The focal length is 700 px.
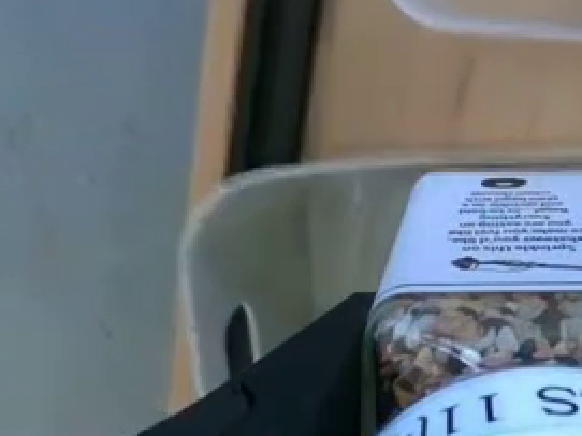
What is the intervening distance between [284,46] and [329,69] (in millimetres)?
20

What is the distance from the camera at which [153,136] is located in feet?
3.806

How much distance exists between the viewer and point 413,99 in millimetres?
229

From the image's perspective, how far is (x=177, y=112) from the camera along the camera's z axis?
1138 millimetres

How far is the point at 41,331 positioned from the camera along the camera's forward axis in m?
1.316

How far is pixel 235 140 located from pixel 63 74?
1.026 metres

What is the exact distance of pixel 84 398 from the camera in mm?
1323

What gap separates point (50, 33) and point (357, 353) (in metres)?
1.183

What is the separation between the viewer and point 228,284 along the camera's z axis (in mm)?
194

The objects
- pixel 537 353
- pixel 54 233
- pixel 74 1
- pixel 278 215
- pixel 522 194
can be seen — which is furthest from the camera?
pixel 54 233

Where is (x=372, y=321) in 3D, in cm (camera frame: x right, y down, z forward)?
(1.1, 1.3, 8.9)

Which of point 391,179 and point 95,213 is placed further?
point 95,213

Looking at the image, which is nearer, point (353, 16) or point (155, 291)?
point (353, 16)

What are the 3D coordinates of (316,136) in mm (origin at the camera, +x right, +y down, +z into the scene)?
(9, -28, 241)

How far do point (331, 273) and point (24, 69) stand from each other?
107.2cm

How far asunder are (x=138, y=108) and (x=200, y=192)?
3.096 ft

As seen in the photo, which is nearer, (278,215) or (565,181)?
(565,181)

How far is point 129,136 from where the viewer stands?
117.2 cm

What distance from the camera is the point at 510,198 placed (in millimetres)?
120

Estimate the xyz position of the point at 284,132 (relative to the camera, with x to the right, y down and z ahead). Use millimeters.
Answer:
(-1, -27, 228)

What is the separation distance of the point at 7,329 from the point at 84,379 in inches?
6.18

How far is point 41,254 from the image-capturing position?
1.276m

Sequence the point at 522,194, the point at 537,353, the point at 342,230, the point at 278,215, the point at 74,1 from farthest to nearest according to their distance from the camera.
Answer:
the point at 74,1 > the point at 342,230 > the point at 278,215 > the point at 522,194 > the point at 537,353
